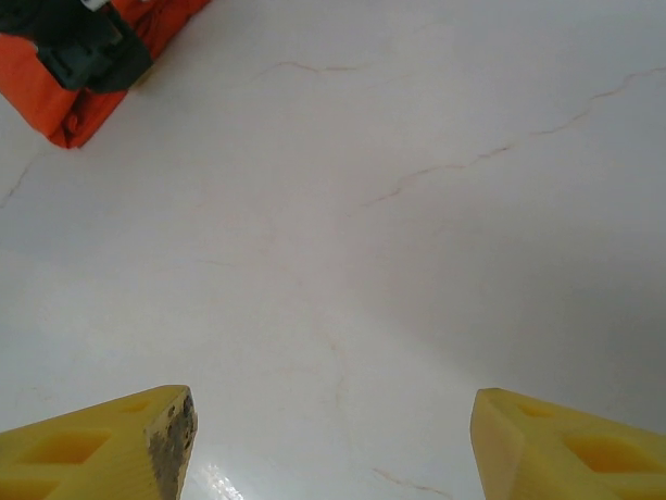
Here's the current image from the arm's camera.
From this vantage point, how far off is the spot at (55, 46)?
31.0 cm
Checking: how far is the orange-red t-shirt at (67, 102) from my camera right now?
35.1 cm
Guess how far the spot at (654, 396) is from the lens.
17.4 cm
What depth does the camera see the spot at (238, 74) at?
34.8 cm
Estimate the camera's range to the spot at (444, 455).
19.3 cm
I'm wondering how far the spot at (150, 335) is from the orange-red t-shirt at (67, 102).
21.7 cm
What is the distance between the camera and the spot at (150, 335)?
28.0 cm
